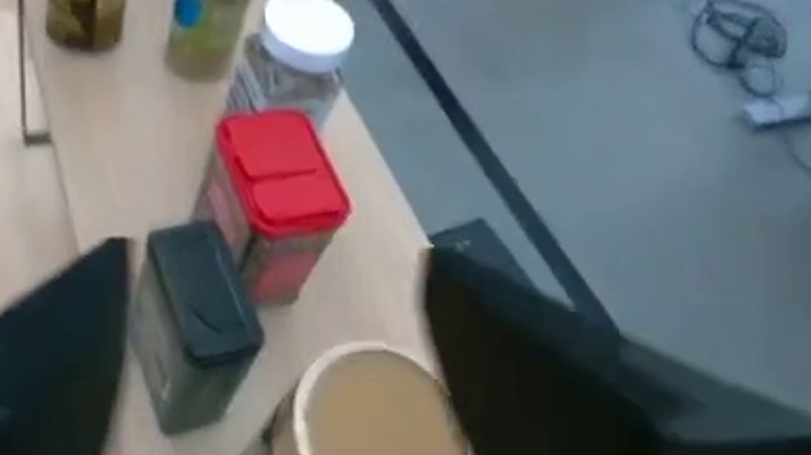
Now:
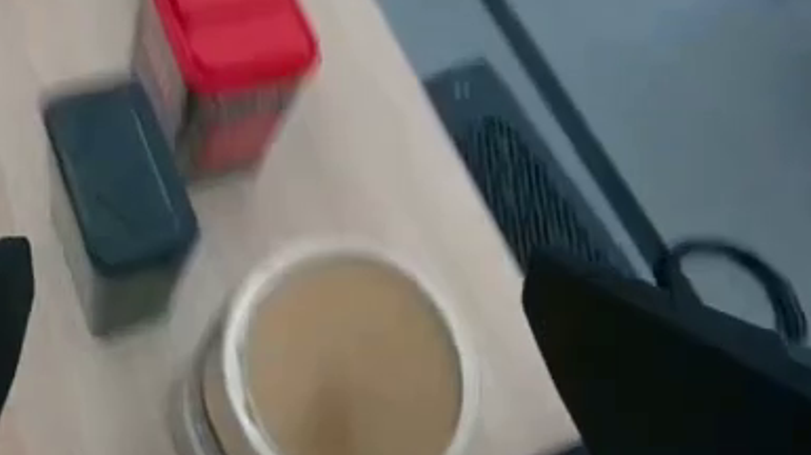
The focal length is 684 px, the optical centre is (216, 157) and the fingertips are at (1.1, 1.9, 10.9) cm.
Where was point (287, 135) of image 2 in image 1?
[321, 273]
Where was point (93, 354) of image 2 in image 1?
[162, 447]
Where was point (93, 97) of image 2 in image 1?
[185, 233]
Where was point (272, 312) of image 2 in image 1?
[330, 388]
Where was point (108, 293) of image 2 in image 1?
[189, 386]
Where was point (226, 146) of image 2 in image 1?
[277, 279]
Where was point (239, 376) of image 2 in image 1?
[306, 433]
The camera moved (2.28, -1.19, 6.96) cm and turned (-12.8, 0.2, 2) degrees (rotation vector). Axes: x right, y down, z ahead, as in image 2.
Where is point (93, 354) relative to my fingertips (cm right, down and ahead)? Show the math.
Match in image 1: (162, 447)
Lens distortion: small
With the camera's turn undone = (162, 447) rotated by (12.8, -0.2, -2) degrees = (170, 281)
Shift in x = 170 - 93 = 77 px
Pixels from centre = 170 - 216 = -46 px
Depth = (focal length * move right - pixels from centre * move ahead) / shift = (684 * 2.28 - (-46) * 6.96) / 77 = (1559.52 - (-320.16)) / 77 = 1879.68 / 77 = 24.4 cm
Right of the camera = (x - centre x) * depth / focal length = (93 - 216) * 24.4 / 684 = -4.4 cm
Down from the camera = (y - centre y) * depth / focal length = (354 - 157) * 24.4 / 684 = 7.0 cm
Offset = (right, down, depth) - fingertips = (-4.4, 7.0, 24.4) - (1.1, 1.9, 10.9) = (-5.5, 5.1, 13.5) cm
Would the fingertips close on that exact spot? no
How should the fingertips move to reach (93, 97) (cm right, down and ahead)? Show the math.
Match in image 1: (185, 233)
Lens distortion: small
With the camera's turn undone = (185, 233) rotated by (12.8, -0.2, -2) degrees = (183, 81)
Shift in x = 183 - 93 = 90 px
Pixels from centre = 183 - 216 = -33 px
Depth = (focal length * move right - pixels from centre * move ahead) / shift = (684 * 2.28 - (-33) * 6.96) / 90 = (1559.52 - (-229.68)) / 90 = 1789.2 / 90 = 19.9 cm
Right of the camera = (x - centre x) * depth / focal length = (93 - 216) * 19.9 / 684 = -3.6 cm
Down from the camera = (y - centre y) * depth / focal length = (97 - 157) * 19.9 / 684 = -1.7 cm
Offset = (right, down, depth) - fingertips = (-3.6, -1.7, 19.9) - (1.1, 1.9, 10.9) = (-4.7, -3.6, 9.0) cm
Would the fingertips close on that exact spot? no
